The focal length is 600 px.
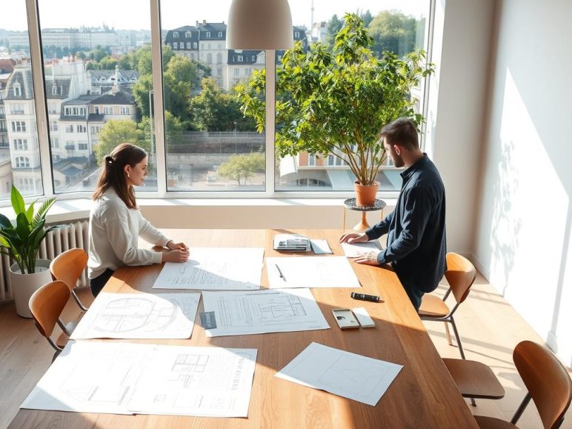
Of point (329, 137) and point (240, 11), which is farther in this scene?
point (329, 137)

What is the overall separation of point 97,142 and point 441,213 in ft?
10.5

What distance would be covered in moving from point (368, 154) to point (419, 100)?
3.06 ft

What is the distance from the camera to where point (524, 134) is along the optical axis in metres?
4.38

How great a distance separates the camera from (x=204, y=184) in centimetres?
538

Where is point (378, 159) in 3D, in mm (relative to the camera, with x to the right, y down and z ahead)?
(764, -451, 4965)

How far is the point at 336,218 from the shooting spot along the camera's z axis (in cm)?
519

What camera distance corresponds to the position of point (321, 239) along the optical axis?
3.46 meters

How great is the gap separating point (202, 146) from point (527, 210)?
8.86 ft

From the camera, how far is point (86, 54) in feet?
16.0

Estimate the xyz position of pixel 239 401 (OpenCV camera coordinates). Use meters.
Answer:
(-0.14, 0.58, 1.86)

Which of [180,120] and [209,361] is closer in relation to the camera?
[209,361]

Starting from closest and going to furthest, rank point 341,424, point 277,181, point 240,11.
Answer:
point 341,424 → point 240,11 → point 277,181

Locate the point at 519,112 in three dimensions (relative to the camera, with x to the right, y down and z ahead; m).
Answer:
(1.71, -0.75, 4.46)

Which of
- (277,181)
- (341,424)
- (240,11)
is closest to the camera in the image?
(341,424)

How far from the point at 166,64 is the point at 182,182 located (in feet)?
3.40

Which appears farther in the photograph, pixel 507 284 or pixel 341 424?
pixel 507 284

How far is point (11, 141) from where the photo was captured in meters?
4.79

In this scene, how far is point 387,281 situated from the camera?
2.85 m

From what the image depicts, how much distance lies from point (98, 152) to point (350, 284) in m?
3.12

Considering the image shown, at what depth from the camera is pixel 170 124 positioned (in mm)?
5191

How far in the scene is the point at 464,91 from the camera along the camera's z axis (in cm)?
507

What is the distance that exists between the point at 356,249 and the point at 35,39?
319 cm
